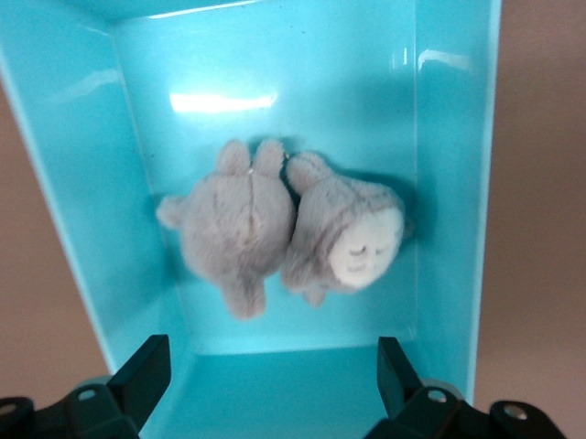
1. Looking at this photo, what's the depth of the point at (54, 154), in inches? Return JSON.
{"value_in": 8.0}
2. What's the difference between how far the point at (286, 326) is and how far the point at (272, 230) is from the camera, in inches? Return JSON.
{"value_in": 4.0}
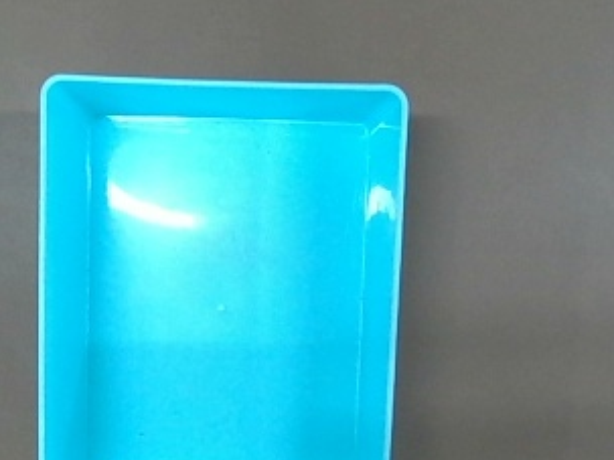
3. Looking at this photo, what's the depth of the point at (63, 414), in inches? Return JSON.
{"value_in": 21.9}
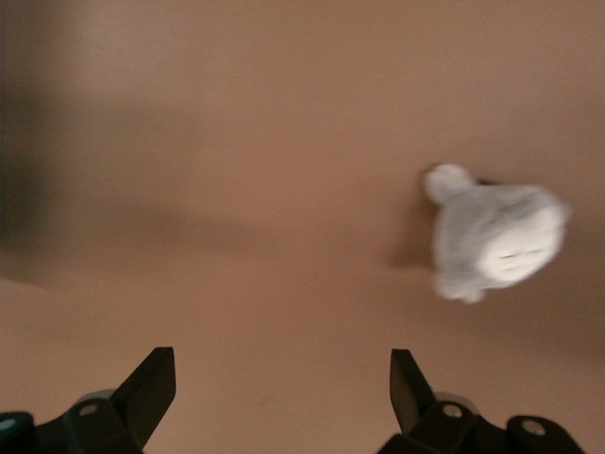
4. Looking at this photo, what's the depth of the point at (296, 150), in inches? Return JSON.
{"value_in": 12.1}
